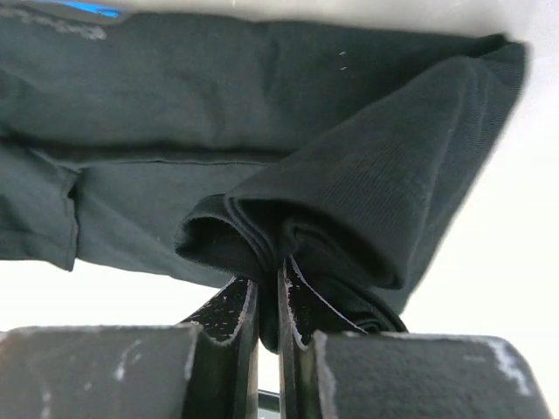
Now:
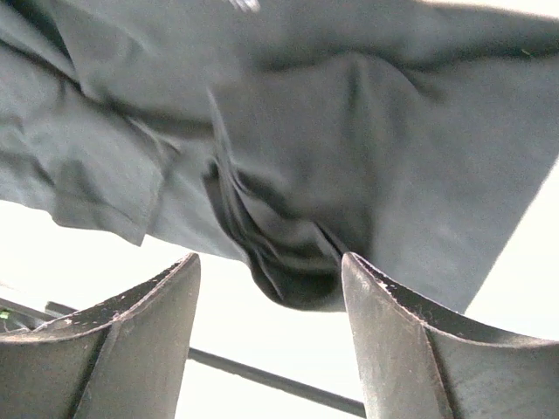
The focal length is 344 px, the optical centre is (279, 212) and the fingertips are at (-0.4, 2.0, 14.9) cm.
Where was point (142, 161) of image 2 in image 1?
[49, 187]
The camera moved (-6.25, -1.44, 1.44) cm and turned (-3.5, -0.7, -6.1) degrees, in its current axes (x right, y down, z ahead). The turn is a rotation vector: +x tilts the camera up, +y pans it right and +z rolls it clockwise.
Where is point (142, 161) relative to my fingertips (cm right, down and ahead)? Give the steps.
In image 1: (49, 187)
Lens distortion: small
With the camera's turn undone = (49, 187) rotated by (3.5, 0.7, 6.1) degrees = (58, 142)
Shift in x = 58 − 142 = -84 px
Pixels from centre = 58 − 279 = -221 px
Depth = (focal length × move right − pixels from centre × move ahead) / shift = (344 × (-6.25) − (-221) × 1.44) / (-84) = (-2150 − (-318.24)) / (-84) = -1831.76 / (-84) = 21.8 cm
Right of the camera = (x − centre x) × depth / focal length = (142 − 279) × 21.8 / 344 = -8.7 cm
Down from the camera = (y − centre y) × depth / focal length = (161 − 212) × 21.8 / 344 = -3.2 cm
From the fingertips = (right, down, depth) − fingertips = (-8.7, -3.2, 21.8) − (-0.4, 2.0, 14.9) = (-8.3, -5.2, 6.9) cm
Is that point where the fingertips would close? no
